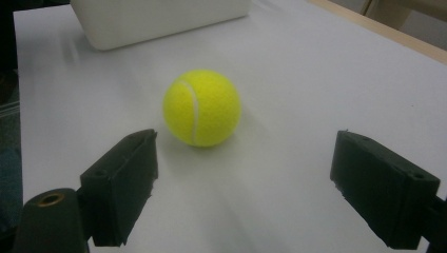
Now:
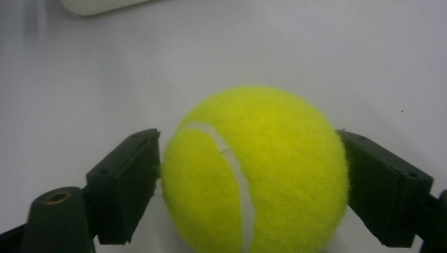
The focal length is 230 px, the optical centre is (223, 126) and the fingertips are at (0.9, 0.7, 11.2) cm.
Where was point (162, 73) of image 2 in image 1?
[156, 80]
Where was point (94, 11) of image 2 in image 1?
[111, 47]
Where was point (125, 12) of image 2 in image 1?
[130, 48]
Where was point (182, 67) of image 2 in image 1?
[168, 76]
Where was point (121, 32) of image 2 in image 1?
[129, 59]
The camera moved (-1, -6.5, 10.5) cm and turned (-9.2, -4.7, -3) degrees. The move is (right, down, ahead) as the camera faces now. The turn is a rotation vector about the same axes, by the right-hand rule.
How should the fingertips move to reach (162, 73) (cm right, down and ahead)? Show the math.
Match in image 1: (156, 80)
Lens distortion: small
With the camera's turn undone = (156, 80) rotated by (9.2, 4.7, 3) degrees = (177, 38)
Shift in y = 38 - 73 = -35 px
Pixels from centre = 38 - 126 = -88 px
Depth = (focal length * move down - pixels from centre * move ahead) / shift = (230 * (-6.5) - (-88) * 10.5) / (-35) = (-1495 - (-924)) / (-35) = -571 / (-35) = 16.3 cm
Right of the camera = (x - centre x) * depth / focal length = (162 - 223) * 16.3 / 230 = -4.3 cm
Down from the camera = (y - centre y) * depth / focal length = (73 - 126) * 16.3 / 230 = -3.8 cm
From the fingertips = (right, down, depth) - fingertips = (-4.3, -3.8, 16.3) - (0.9, 0.7, 11.2) = (-5.2, -4.5, 5.1) cm
Between the fingers? no
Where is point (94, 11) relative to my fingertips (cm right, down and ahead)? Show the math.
Match in image 1: (111, 47)
Lens distortion: small
With the camera's turn undone = (111, 47) rotated by (9.2, 4.7, 3) degrees = (132, 1)
Shift in x = 132 - 94 = 38 px
Pixels from centre = 132 - 223 = -91 px
Depth = (focal length * move right - pixels from centre * move ahead) / shift = (230 * (-1) - (-91) * 10.5) / 38 = (-230 - (-955.5)) / 38 = 725.5 / 38 = 19.1 cm
Right of the camera ~ -10.8 cm
Down from the camera ~ -9.7 cm
From the fingertips = (right, down, depth) - fingertips = (-10.8, -9.7, 19.1) - (0.9, 0.7, 11.2) = (-11.7, -10.4, 7.9) cm
Between the fingers? no
